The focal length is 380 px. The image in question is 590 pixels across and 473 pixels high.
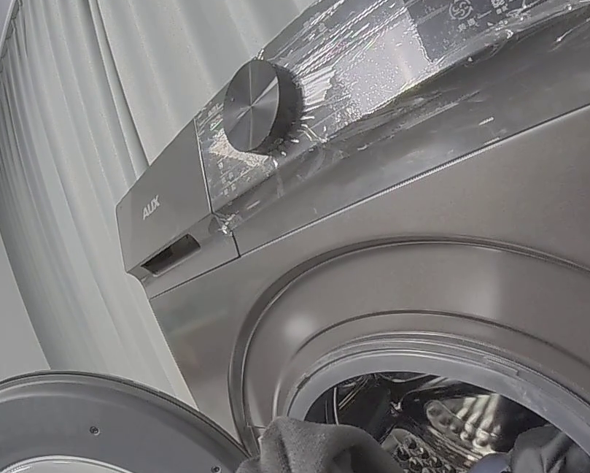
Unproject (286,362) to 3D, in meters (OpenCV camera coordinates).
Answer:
(-0.007, 0.109, 0.318)

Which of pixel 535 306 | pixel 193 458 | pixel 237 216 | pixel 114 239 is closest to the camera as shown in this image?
pixel 535 306

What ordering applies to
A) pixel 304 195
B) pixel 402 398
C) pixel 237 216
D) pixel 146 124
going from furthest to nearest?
pixel 146 124, pixel 402 398, pixel 237 216, pixel 304 195

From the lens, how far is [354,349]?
0.255m

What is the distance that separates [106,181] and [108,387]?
1.362 metres

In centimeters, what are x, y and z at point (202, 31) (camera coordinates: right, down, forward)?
(-26.1, -57.8, 99.3)

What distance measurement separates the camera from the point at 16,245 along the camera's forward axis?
3177 mm

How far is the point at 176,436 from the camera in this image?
0.337 meters

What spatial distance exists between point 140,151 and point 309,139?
1.242 meters

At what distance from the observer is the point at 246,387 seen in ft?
1.203

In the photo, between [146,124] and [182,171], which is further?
[146,124]

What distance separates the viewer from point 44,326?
10.314 feet

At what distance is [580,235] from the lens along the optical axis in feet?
0.480

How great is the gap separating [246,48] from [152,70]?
422 millimetres

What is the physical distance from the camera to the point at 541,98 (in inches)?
5.61

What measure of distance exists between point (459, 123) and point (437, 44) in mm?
38

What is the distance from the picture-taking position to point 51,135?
6.218ft

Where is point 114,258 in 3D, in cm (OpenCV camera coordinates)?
(-81.4, 8.8, 162.5)

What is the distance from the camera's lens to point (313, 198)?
0.779 feet

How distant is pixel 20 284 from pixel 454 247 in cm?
451.6

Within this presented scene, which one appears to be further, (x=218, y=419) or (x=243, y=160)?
(x=218, y=419)

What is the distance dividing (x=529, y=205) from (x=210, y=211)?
22.2cm

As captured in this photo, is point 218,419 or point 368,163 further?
point 218,419
